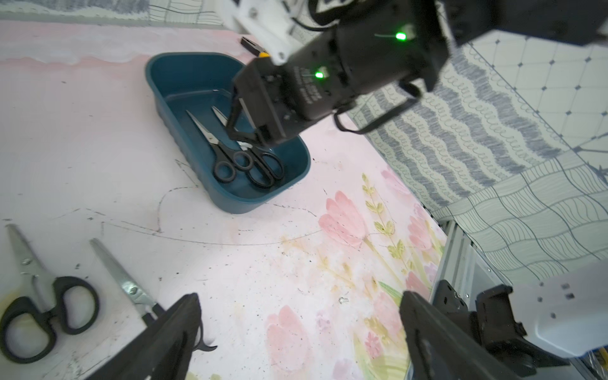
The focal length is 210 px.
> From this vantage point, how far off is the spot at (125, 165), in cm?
26.9 centimeters
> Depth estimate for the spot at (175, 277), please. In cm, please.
24.1 centimeters
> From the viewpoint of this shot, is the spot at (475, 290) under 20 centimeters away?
No
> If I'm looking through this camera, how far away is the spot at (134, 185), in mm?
264 millimeters
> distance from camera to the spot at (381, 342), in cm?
32.0 centimeters
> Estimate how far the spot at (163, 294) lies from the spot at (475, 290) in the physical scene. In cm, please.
60.2 centimeters
